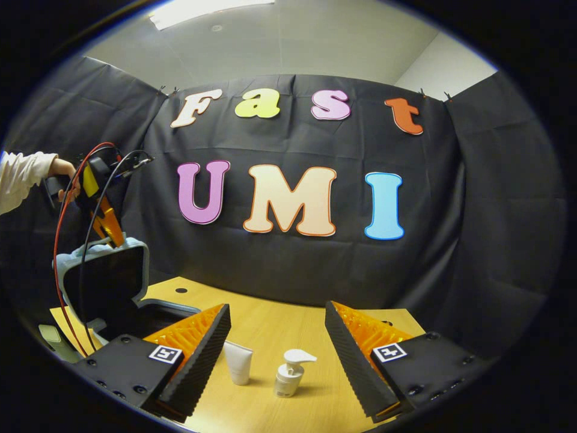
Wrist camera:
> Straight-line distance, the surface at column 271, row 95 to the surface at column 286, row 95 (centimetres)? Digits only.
7.9
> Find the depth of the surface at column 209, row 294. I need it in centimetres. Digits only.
73.1
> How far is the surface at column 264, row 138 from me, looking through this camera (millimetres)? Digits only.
822
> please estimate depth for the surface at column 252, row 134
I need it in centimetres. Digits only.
83.1
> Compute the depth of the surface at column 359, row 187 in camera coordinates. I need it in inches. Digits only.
29.2
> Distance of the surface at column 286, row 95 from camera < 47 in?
Yes.
